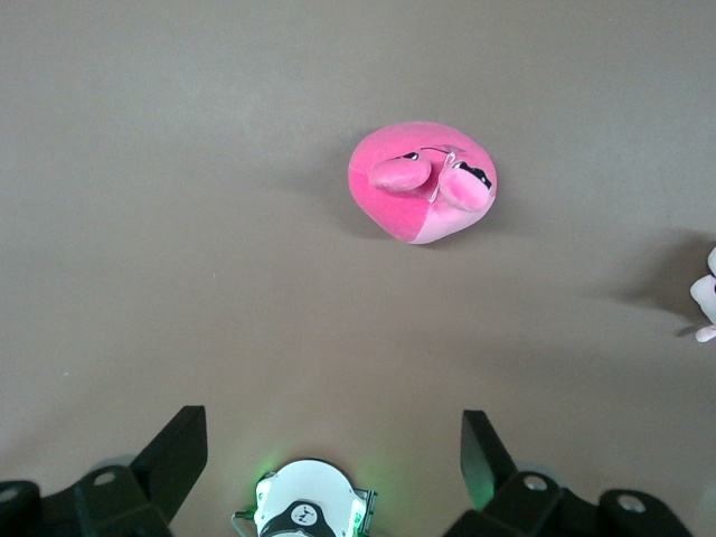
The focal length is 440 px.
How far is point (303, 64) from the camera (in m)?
0.589
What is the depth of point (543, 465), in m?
0.679
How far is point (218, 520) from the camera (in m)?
0.742
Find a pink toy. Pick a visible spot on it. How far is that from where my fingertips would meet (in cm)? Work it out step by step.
Where the fingertips would meet: pixel (333, 437), depth: about 16.4 cm
Pink toy: pixel (421, 178), depth: about 41.6 cm
Forward = object depth - fingertip depth = 41.6 - 16.4 = 25.2 cm
Right of the fingertips: about 6.8 cm
Down from the fingertips: about -15.3 cm
Straight-line distance = sqrt(forward^2 + right^2 + down^2) = sqrt(25.2^2 + 6.8^2 + (-15.3)^2) = 30.3 cm
